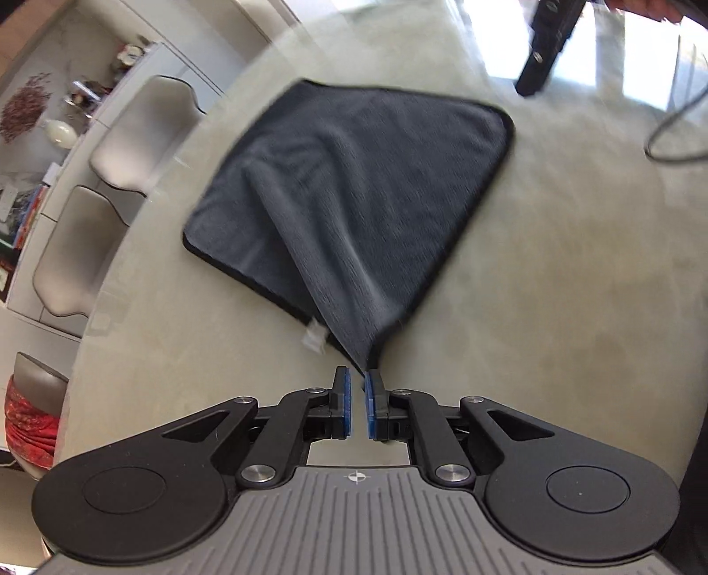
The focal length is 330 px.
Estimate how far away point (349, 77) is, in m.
0.319
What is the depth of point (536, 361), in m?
0.146
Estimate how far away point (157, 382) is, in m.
0.289
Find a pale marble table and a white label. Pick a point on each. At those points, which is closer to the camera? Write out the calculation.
Pale marble table: at (553, 288), depth ≈ 15.4 cm
White label: at (314, 339), depth ≈ 21.4 cm
Comparison: 15.4 < 21.4
Closer to the camera: pale marble table
